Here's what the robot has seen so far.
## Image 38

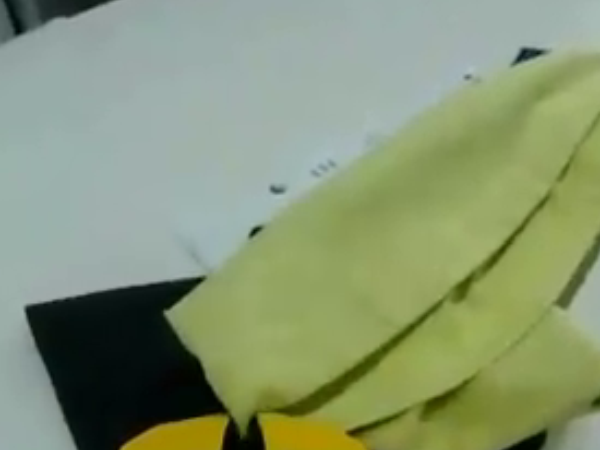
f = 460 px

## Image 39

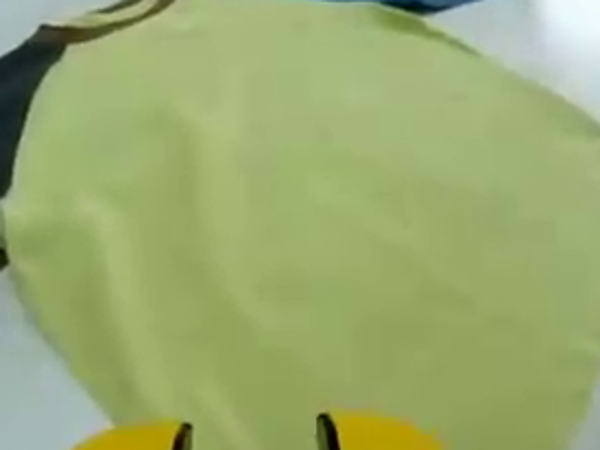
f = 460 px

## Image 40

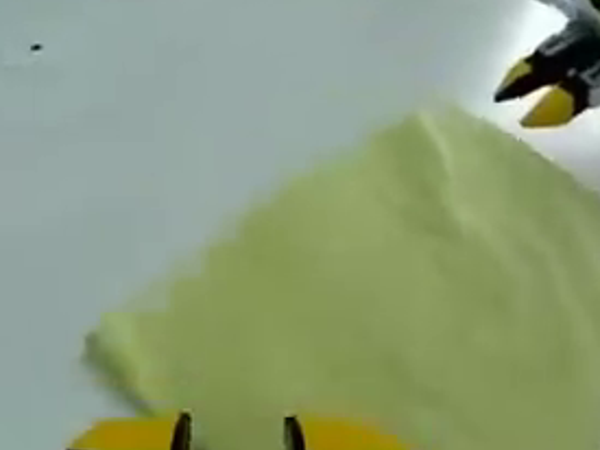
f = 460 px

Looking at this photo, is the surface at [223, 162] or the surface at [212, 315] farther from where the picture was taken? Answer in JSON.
{"answer": "surface at [223, 162]"}
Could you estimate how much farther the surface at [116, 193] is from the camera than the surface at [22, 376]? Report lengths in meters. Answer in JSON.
{"answer_m": 0.077}
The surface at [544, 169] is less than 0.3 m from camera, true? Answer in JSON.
{"answer": false}
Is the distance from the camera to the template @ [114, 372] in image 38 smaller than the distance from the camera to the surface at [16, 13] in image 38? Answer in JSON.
{"answer": true}
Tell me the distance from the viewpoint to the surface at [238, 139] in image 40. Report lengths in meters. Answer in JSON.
{"answer_m": 0.274}
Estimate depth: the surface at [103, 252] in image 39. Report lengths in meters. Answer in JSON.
{"answer_m": 0.188}
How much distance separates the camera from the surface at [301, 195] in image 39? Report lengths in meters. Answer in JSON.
{"answer_m": 0.226}
